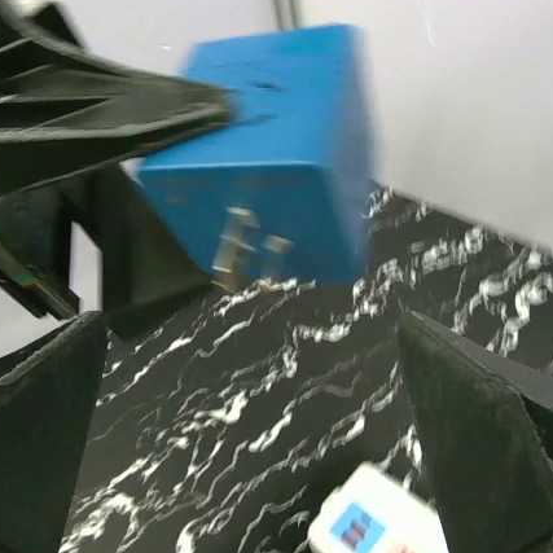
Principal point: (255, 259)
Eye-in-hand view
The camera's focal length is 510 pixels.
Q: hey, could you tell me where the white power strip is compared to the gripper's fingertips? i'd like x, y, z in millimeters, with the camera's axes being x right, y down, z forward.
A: 93, 186, 243
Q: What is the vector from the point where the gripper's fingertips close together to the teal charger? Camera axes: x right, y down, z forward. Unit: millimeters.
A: 4, -36, -12
